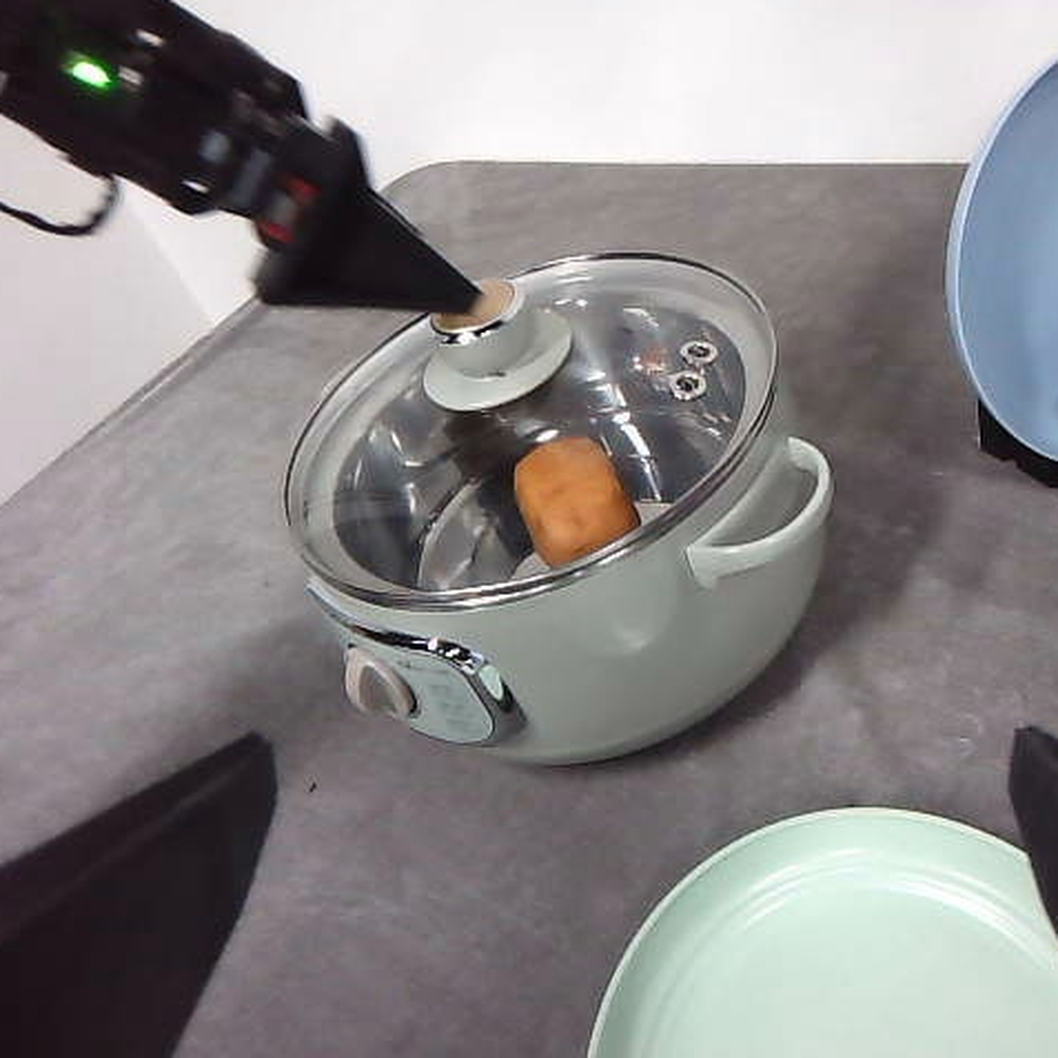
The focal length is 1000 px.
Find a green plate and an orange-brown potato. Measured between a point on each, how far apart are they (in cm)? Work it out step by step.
Green plate: at (861, 930), depth: about 38.7 cm
Orange-brown potato: at (571, 497), depth: about 47.2 cm
Difference in the image plane: about 20.6 cm
Depth difference = 47.2 - 38.7 = 8.5 cm
Total distance = sqrt(difference in the image plane^2 + depth difference^2) = sqrt(20.6^2 + 8.5^2) = 22.3 cm
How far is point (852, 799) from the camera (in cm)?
43.4
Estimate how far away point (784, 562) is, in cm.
41.8
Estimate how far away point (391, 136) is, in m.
1.10
